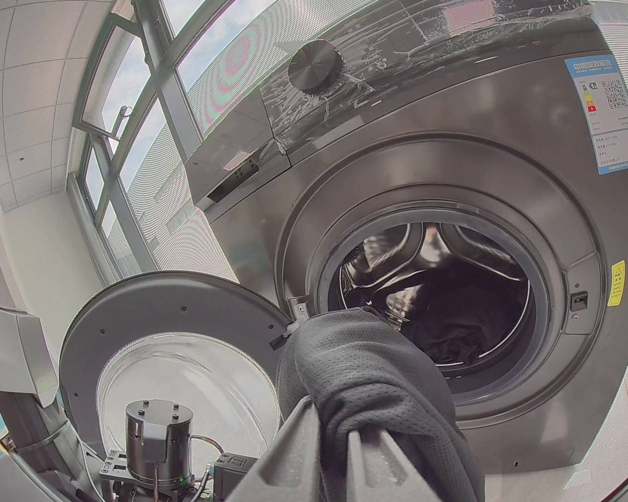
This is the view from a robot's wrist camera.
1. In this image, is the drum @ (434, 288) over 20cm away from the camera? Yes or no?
Yes
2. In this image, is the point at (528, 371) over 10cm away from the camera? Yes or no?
Yes
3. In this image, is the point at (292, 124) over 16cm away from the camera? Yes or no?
Yes
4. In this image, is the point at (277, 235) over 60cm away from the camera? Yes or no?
No
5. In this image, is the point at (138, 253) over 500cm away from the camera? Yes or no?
No
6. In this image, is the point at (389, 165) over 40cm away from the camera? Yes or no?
No
